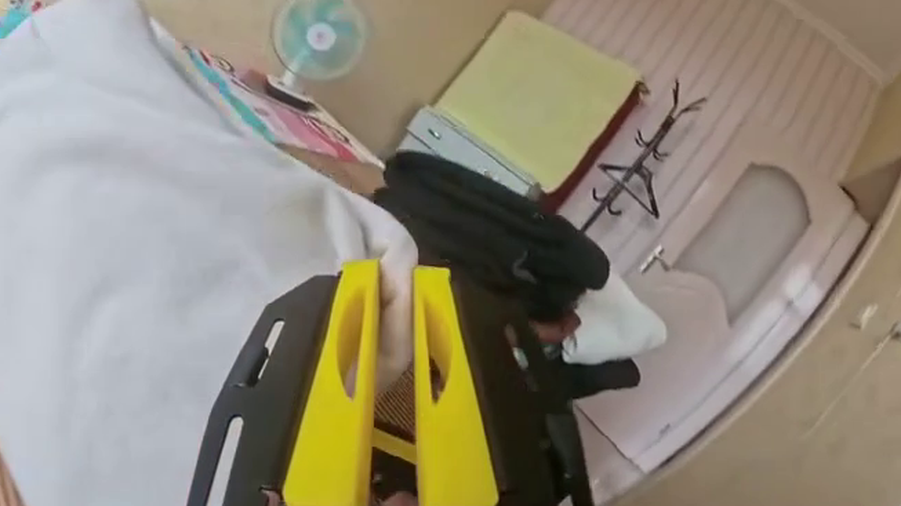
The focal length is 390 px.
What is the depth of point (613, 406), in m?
2.384
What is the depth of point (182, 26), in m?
1.236
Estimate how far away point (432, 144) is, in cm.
242.7
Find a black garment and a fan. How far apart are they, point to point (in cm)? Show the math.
Black garment: pixel (467, 225), depth ≈ 57.1 cm
Fan: pixel (315, 36), depth ≈ 136.2 cm
Gap across the image ≈ 96.8 cm
Depth gap = 136.2 - 57.1 = 79.1 cm
Distance = √(gap across the image² + depth gap²) = √(96.8² + 79.1²) = 125.0 cm
